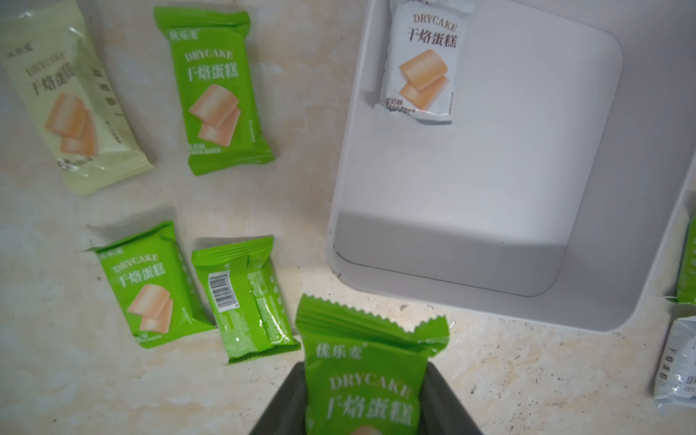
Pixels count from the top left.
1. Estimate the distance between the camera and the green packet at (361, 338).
About 7.8 centimetres
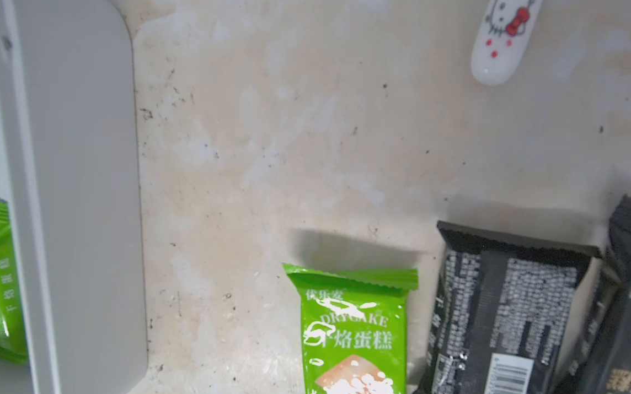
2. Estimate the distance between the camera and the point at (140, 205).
About 17.8 centimetres
